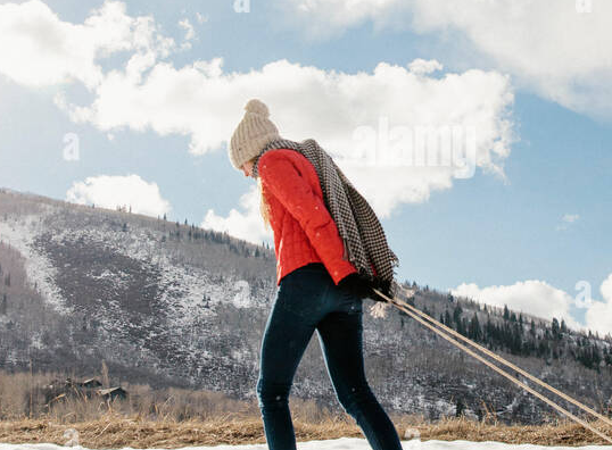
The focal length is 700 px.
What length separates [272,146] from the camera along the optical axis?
412 cm

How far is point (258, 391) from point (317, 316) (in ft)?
1.64

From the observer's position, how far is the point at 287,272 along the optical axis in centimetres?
381

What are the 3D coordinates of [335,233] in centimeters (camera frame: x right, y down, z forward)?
(18, 4, 372)

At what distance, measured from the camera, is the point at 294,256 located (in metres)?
3.81

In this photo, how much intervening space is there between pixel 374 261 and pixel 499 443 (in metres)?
4.00

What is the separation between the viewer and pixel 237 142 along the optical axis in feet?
13.8

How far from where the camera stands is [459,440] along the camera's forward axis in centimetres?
754

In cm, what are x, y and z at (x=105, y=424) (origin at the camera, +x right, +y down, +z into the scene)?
(-246, 253, 953)

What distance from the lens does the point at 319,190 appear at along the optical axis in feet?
12.9

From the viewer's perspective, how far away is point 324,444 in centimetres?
735

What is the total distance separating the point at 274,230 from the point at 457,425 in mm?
5304

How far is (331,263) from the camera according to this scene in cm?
367

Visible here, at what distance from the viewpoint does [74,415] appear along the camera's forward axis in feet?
44.9

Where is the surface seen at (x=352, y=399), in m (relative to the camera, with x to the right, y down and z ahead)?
(0.27, 0.92, 3.74)
